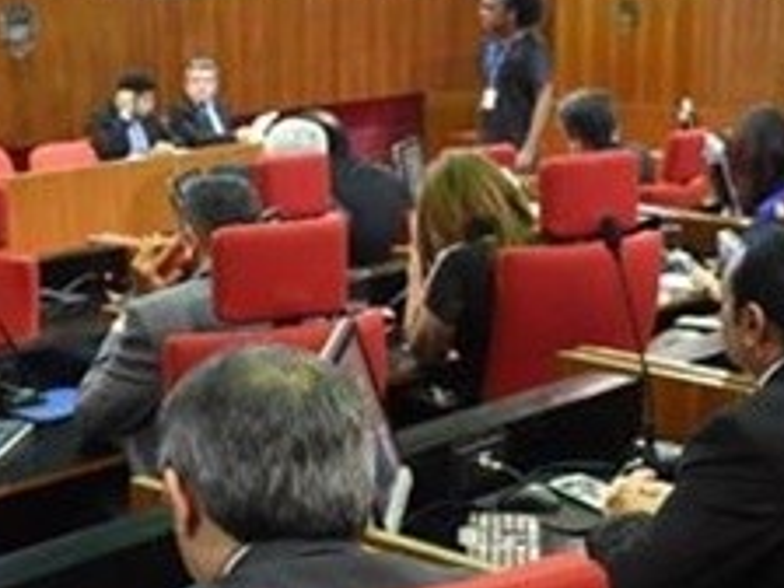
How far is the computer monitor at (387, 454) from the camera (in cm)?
291.0
